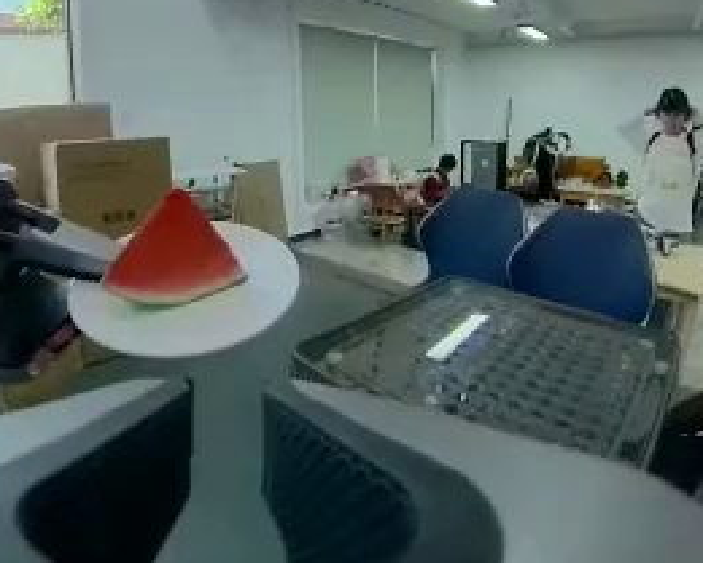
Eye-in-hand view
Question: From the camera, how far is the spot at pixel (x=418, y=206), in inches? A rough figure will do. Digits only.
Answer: 191

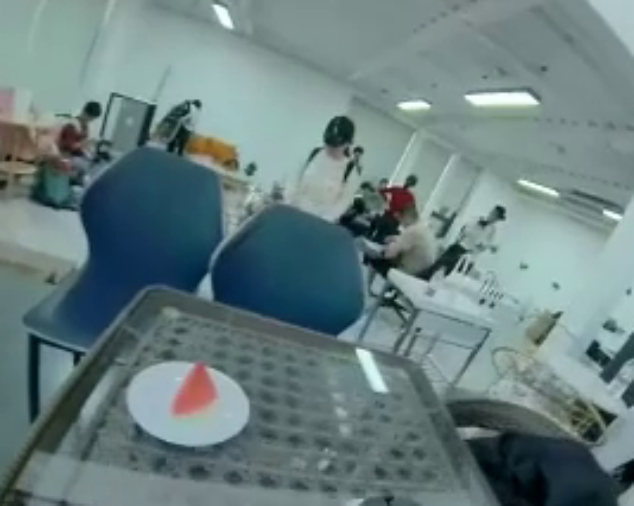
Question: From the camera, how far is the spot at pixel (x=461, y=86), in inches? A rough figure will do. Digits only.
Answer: 176

